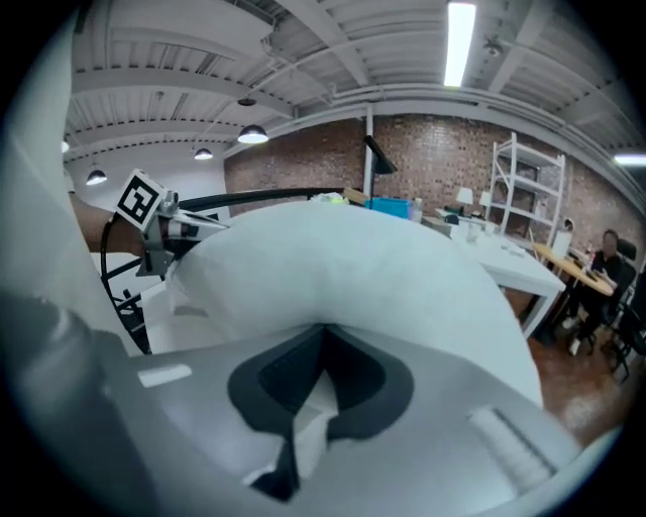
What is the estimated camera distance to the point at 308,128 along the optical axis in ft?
9.413

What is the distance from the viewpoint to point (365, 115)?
7.187 ft

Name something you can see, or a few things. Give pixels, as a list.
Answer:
- pillow [343, 272]

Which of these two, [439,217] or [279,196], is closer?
[279,196]

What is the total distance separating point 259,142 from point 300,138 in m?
1.589

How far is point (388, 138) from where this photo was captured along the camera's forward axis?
2.207m

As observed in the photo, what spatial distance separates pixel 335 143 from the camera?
271.9cm

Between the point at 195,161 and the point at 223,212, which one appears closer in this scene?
the point at 195,161

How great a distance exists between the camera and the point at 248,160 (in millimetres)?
4173

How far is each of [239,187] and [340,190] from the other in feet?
14.745

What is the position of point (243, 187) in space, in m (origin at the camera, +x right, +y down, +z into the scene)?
(-2.845, -2.237, 4.722)

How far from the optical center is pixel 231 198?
86.5 centimetres

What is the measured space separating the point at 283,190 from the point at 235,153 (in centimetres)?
521.1

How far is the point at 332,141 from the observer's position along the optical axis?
2.730 m

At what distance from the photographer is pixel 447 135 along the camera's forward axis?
1.681m

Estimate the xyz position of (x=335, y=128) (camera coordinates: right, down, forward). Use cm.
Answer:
(21.2, -248.7, 259.2)

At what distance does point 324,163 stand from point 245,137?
163.1 cm

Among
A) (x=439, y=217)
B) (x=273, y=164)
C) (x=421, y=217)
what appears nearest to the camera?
(x=421, y=217)
